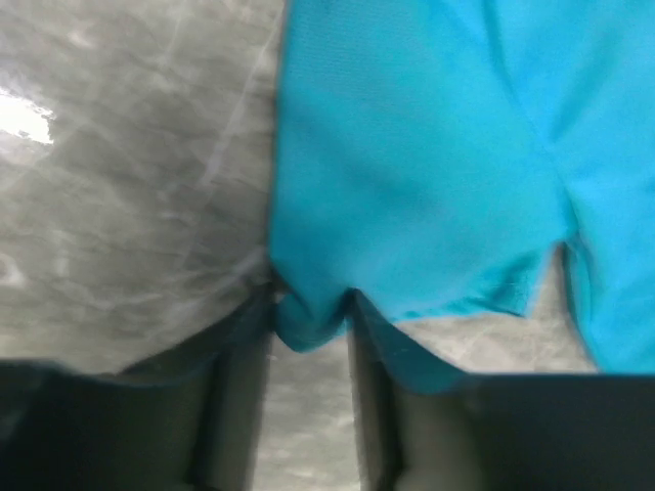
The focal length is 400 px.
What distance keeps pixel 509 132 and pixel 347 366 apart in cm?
12.4

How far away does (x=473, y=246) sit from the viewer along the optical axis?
0.569 feet

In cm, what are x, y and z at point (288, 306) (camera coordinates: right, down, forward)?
(-1.5, 2.2, 15.4)

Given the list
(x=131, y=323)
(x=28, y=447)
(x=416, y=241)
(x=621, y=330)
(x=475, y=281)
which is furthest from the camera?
(x=621, y=330)

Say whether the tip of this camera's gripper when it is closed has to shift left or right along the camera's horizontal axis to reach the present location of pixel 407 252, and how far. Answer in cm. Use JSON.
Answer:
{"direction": "right", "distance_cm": 3.9}

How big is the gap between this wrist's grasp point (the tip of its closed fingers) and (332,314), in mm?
15

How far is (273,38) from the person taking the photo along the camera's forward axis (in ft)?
0.369

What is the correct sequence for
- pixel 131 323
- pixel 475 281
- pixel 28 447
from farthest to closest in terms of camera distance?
pixel 475 281 → pixel 131 323 → pixel 28 447

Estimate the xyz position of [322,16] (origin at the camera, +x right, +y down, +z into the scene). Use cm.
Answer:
(-0.1, -6.6, 11.3)

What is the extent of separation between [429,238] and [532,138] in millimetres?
59

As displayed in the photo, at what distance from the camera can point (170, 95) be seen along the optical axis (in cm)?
10.8

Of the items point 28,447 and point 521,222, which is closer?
point 28,447

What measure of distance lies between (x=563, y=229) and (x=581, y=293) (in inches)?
2.95

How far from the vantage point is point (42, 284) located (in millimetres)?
117

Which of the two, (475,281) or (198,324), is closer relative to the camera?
(198,324)

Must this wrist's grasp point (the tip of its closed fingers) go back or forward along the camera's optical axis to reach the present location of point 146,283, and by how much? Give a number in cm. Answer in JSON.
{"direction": "back", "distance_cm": 1.9}

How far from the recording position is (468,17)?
0.130 metres

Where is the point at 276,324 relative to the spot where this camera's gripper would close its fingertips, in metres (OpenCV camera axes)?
(-0.013, 0.012, 0.008)

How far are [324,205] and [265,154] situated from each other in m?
0.027

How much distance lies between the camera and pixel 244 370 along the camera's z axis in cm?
9.8

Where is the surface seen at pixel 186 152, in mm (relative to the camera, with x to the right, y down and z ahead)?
(-41, -28, 117)

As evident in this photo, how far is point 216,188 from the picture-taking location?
0.411ft

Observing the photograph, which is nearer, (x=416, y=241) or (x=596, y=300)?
(x=416, y=241)

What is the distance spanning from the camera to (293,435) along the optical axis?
0.198 meters

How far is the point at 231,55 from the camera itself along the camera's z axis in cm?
11.0

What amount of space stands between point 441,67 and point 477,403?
4.98 inches
